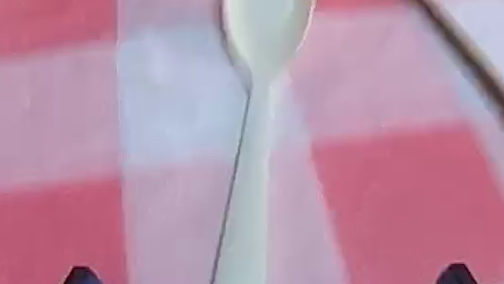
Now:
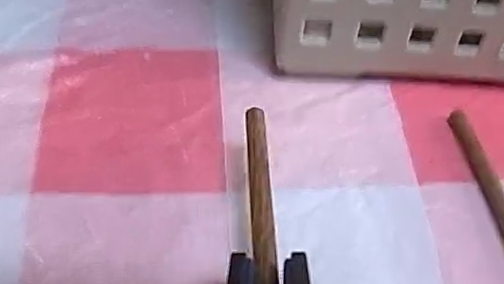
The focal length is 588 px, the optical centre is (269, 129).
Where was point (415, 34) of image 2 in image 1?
out of view
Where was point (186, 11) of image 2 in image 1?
out of view
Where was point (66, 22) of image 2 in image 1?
out of view
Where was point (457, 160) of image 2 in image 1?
out of view
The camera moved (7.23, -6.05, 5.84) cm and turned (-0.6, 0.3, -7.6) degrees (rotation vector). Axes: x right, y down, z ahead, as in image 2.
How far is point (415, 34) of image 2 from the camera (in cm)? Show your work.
In image 1: out of view, so can't triangulate
Depth by eye ≈ 18.0 cm
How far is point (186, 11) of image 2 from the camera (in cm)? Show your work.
In image 1: out of view, so can't triangulate
Depth by eye ≈ 20.7 cm
